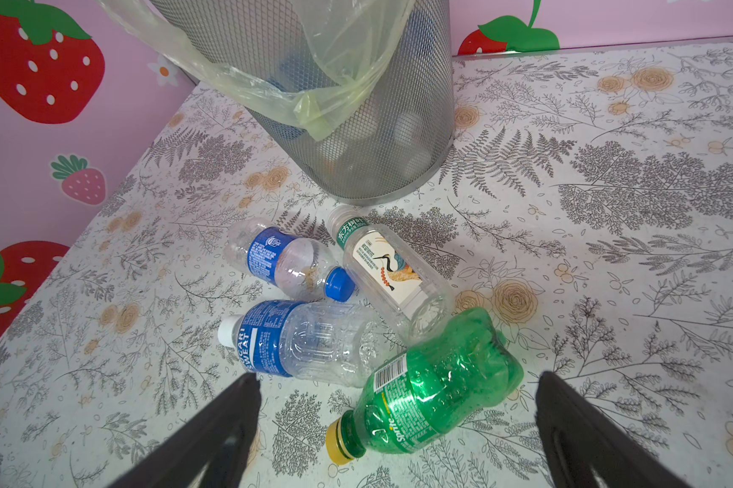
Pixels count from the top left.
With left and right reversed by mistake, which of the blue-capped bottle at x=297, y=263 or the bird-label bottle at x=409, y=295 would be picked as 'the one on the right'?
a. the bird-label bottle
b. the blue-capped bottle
b.

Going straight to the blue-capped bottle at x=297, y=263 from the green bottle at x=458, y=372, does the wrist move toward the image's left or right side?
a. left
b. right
a.

